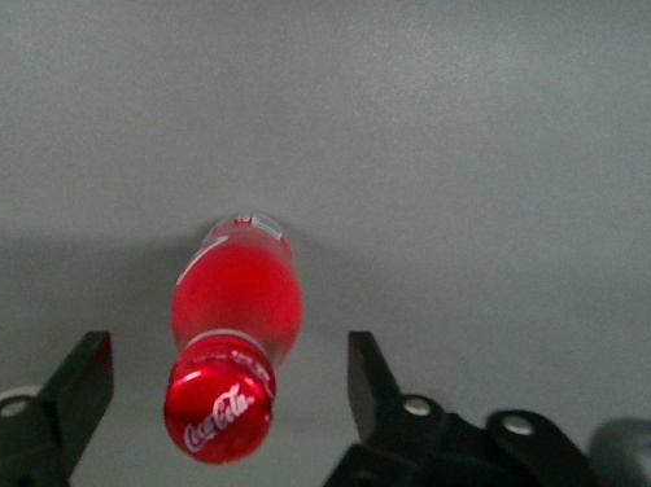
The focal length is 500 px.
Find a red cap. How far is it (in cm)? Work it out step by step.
Position in the image: (221, 384)
Edges: (168, 389), (271, 408)
Size in pixels = sqrt((271 - 168)**2 + (408 - 389)**2) = 105 px
True size ~ 2.7 cm
Depth = focal length * true size / size in pixels = 500 * 2.7 / 105 = 12.9 cm
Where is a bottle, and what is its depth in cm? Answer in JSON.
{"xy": [236, 305], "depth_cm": 16.1}
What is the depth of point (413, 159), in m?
0.303
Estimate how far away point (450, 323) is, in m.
0.309
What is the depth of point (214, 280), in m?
0.176
